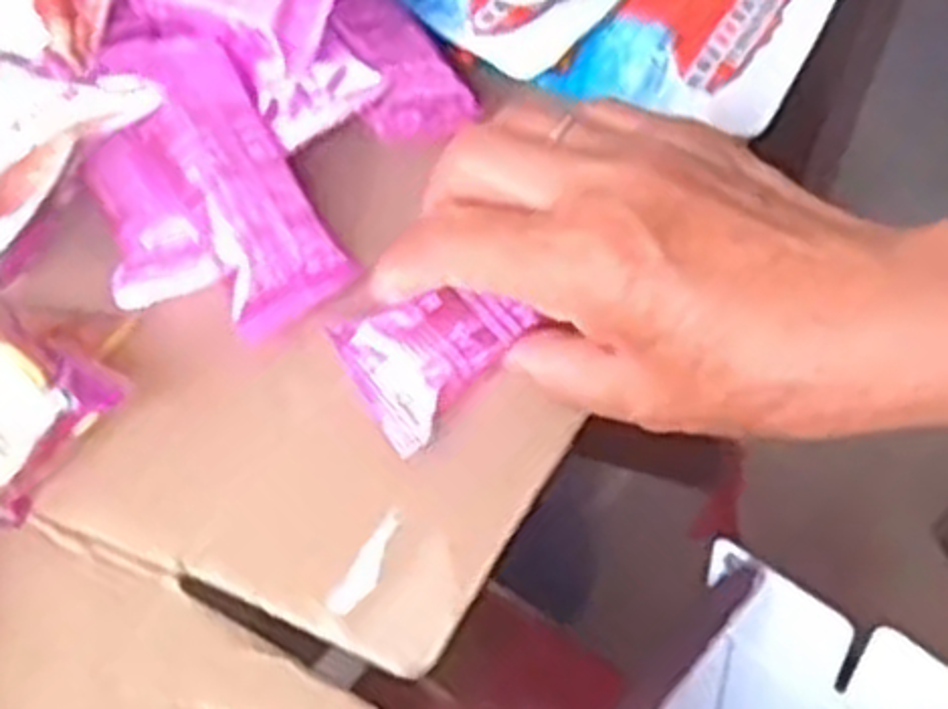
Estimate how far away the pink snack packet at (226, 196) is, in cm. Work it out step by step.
Edges: (153, 36), (302, 318)
Actual span ≈ 9.6 cm
Span in the image = sqrt((302 - 153)^2 + (318 - 36)^2) = 319 px
Focal length ≈ 1480 px
Depth = focal length * actual span / span in the image = 1480 * 9.6 / 319 = 44.5 cm
